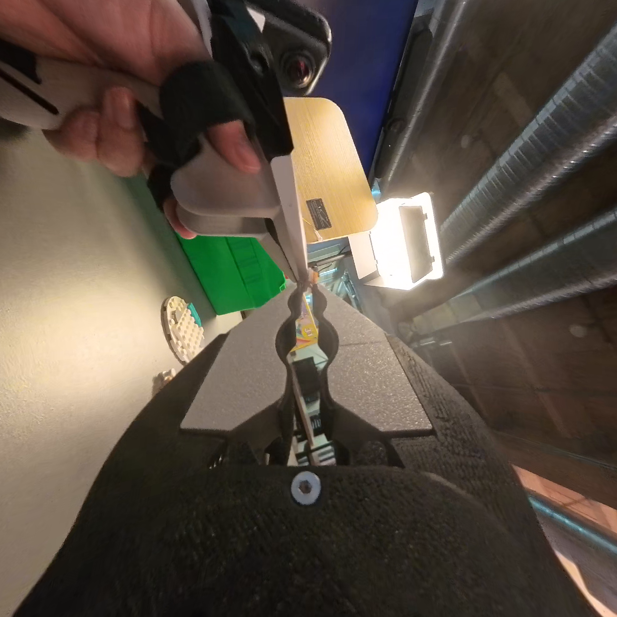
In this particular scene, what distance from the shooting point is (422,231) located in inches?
23.86

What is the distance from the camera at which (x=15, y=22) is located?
8.7 centimetres

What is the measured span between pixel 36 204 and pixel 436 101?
3.87 meters

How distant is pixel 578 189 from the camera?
2130mm

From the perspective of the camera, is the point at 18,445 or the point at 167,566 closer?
the point at 167,566

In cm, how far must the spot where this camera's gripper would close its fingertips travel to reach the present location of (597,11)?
289.7

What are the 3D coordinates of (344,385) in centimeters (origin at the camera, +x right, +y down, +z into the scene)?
(1.1, 2.3, 7.6)

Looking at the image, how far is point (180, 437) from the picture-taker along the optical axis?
0.06m

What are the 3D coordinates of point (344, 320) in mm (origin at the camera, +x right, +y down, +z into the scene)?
(14, 5, 104)

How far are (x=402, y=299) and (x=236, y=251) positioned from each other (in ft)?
15.69

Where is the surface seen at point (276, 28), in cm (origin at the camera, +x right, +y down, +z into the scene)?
(-2.0, -17.3, 16.0)

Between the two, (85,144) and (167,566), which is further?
(85,144)

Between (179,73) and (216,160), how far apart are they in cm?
3.1

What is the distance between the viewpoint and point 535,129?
66.81 inches

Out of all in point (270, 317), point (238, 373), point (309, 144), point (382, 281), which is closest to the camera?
point (238, 373)

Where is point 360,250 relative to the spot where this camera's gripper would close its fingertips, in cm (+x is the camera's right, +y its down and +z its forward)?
(17.3, -17.9, 70.3)

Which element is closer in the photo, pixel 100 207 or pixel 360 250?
pixel 100 207

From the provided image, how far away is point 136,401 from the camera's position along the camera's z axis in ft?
0.46

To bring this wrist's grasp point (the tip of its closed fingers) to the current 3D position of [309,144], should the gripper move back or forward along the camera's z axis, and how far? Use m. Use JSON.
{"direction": "forward", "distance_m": 0.434}

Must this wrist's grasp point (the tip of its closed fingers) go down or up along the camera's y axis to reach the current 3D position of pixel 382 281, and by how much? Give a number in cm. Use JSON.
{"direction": "up", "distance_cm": 6.8}

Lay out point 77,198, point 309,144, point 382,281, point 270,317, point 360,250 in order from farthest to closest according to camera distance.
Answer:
point 360,250 > point 382,281 > point 309,144 > point 77,198 > point 270,317

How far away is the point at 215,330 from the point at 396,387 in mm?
286

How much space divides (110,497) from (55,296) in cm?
10.0

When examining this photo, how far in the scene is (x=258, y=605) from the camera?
3.8 centimetres

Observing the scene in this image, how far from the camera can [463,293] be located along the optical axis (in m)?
3.02

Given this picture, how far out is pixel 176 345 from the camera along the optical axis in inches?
7.80

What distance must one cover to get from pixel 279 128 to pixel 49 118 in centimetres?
9.7
